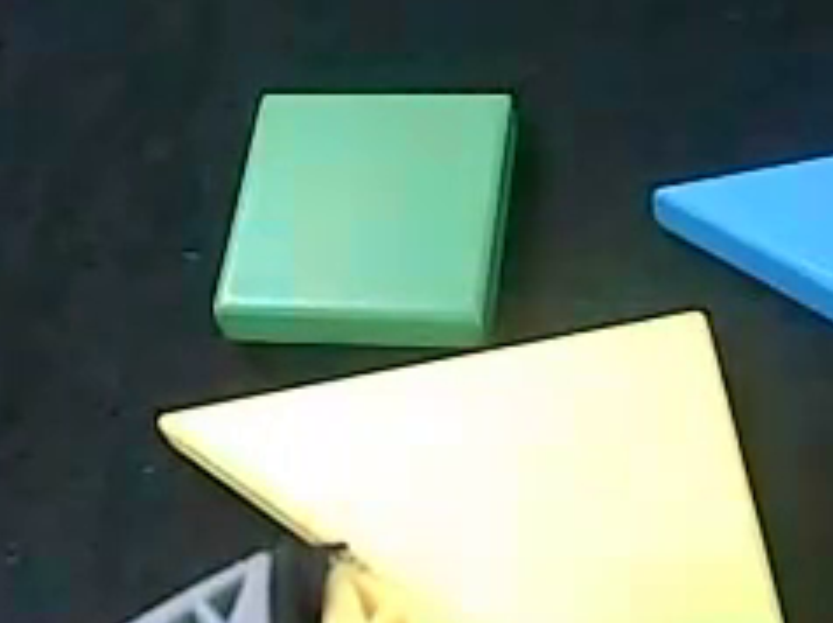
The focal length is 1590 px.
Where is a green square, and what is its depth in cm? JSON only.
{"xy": [372, 208], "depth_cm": 19.7}
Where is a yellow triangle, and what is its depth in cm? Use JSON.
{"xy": [551, 488], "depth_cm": 17.6}
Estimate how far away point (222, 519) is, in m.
0.191
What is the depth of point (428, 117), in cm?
20.2
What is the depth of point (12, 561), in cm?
19.4
